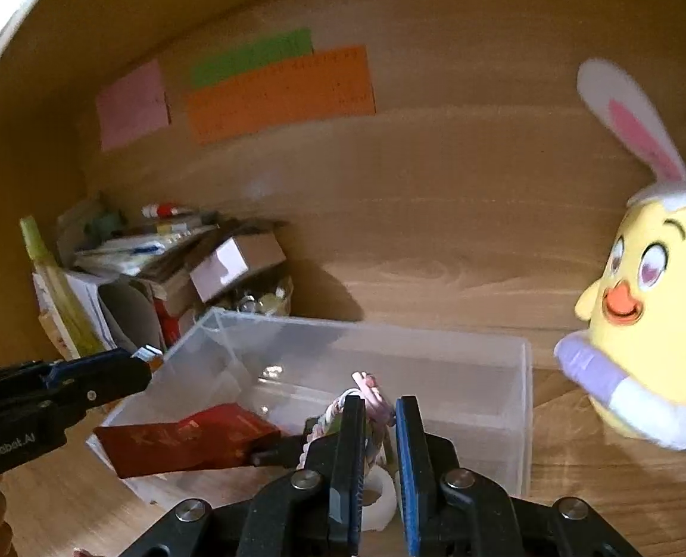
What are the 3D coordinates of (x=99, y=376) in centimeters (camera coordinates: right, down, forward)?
(-12.4, 4.5, 15.1)

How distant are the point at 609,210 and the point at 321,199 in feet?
0.86

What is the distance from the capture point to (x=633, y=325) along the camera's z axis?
6.51 inches

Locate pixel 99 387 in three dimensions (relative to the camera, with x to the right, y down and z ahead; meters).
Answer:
(-0.124, 0.050, 0.150)

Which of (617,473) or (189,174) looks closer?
(617,473)

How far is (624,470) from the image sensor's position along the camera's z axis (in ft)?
0.56

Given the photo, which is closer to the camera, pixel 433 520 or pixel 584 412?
pixel 433 520

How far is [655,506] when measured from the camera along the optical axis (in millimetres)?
137

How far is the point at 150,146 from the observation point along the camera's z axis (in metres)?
0.39

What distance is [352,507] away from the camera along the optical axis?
0.218ft

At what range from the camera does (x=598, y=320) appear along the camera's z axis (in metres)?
0.20

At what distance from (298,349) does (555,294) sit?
0.778ft

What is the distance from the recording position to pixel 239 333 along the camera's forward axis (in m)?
0.31

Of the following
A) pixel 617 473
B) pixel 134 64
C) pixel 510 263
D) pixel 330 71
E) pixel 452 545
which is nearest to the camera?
pixel 452 545

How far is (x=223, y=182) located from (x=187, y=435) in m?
0.27

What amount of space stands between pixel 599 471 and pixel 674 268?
0.14m

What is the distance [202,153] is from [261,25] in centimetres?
15.5

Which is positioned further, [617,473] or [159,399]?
[159,399]

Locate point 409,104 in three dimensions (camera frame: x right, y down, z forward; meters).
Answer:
(0.052, -0.146, 0.278)

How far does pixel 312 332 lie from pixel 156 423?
133 mm

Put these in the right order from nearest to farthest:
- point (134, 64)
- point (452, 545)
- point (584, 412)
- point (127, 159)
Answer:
1. point (452, 545)
2. point (584, 412)
3. point (134, 64)
4. point (127, 159)

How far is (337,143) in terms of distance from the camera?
1.038ft

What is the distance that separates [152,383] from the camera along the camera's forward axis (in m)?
0.24
